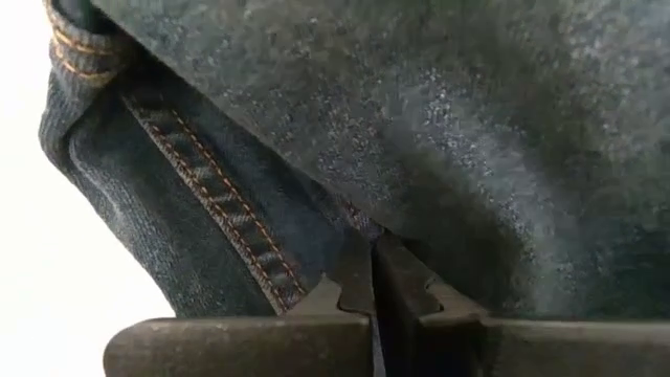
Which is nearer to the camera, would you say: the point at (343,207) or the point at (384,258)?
the point at (384,258)
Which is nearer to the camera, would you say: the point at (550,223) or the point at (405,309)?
the point at (405,309)
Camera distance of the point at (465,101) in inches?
3.3 in
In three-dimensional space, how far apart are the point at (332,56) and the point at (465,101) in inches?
1.4 in
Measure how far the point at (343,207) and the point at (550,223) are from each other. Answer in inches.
2.3 in
